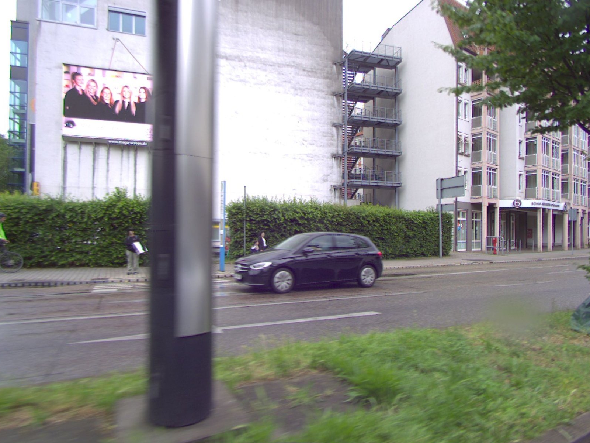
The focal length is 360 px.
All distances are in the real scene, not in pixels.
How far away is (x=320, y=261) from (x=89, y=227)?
34.3ft

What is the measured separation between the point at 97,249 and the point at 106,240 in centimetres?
45

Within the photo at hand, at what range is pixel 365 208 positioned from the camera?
64.1ft

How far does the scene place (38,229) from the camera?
13.3 meters

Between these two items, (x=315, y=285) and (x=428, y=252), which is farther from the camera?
(x=428, y=252)

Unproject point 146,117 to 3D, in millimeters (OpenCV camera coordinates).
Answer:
(-929, -626, 2273)

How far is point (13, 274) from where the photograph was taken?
11.3 metres

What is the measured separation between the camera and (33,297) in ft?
43.9

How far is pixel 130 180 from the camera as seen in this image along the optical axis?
97.3ft

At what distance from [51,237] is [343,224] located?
13.1 m

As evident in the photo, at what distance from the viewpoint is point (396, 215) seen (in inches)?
848

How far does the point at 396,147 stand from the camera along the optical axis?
118 feet

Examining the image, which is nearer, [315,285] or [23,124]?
[315,285]

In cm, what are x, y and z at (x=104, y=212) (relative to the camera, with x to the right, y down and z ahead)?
(-751, -35, 1425)

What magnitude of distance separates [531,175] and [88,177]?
38353 mm

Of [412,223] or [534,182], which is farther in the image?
[534,182]

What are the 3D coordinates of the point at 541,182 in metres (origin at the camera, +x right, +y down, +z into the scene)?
(22.07, -3.34, 32.73)

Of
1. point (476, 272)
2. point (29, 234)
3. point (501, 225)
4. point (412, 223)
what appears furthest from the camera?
point (501, 225)

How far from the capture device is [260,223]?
55.8 feet

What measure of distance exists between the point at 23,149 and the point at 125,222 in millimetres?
29779

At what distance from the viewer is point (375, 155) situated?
40.8 meters

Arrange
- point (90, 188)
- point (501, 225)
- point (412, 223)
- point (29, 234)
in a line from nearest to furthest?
point (29, 234) → point (412, 223) → point (90, 188) → point (501, 225)

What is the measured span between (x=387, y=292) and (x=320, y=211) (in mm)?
9965
